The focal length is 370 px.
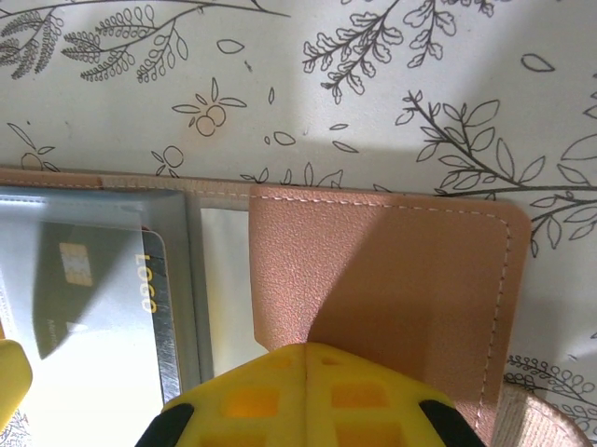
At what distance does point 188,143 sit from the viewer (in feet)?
0.298

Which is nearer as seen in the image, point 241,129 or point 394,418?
point 394,418

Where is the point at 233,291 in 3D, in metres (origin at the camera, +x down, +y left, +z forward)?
(0.018, 0.018, 0.095)

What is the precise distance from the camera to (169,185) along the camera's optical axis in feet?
0.314

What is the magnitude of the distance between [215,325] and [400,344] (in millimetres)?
49

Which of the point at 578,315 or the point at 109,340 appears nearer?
the point at 578,315

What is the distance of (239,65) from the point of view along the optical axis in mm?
82

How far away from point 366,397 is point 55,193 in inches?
3.37

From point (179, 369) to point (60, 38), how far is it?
0.092 meters

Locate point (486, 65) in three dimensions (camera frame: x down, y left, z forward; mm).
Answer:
(-29, -34, 67)

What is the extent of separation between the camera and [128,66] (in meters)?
0.090

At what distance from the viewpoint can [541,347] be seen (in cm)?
7.7

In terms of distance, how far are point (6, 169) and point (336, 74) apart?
109 mm

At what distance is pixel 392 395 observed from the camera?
0.066 m

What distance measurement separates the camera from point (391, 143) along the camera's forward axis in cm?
7.6

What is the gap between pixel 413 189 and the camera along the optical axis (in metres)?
0.077
